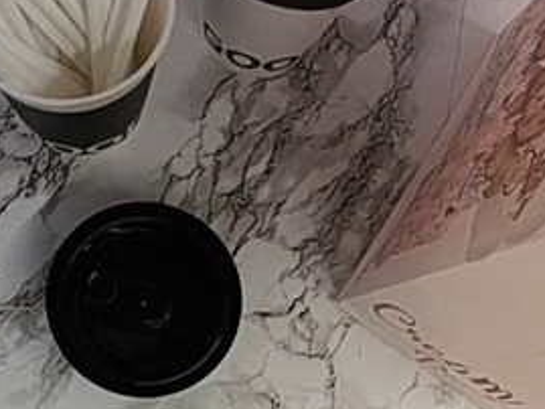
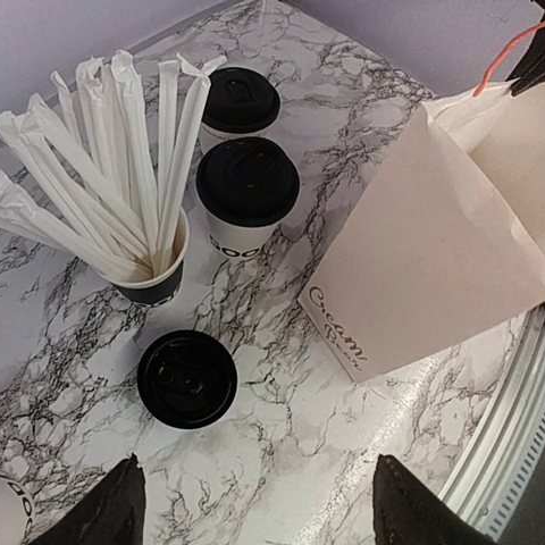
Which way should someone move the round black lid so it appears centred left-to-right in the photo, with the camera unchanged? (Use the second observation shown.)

Right.

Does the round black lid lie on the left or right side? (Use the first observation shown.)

Left.

